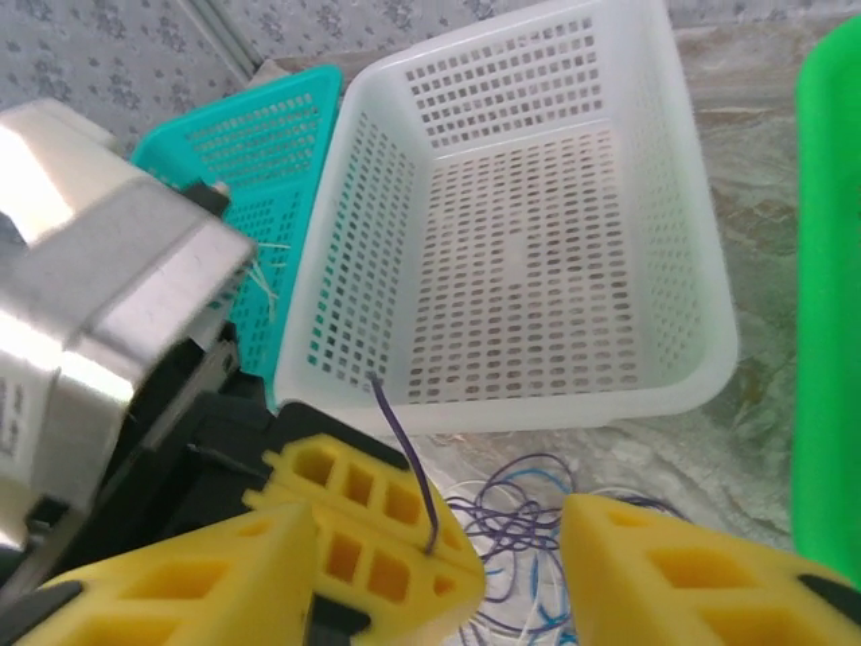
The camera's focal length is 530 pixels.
(1) Suppose another picture is butted against this photo's right edge. Is the green basket at (826, 451) nearer that shared border than the opposite edge?
Solution: yes
(2) Pulling the green basket at (826, 451) toward the side edge of the photo it's closest to: right or left?
Solution: right
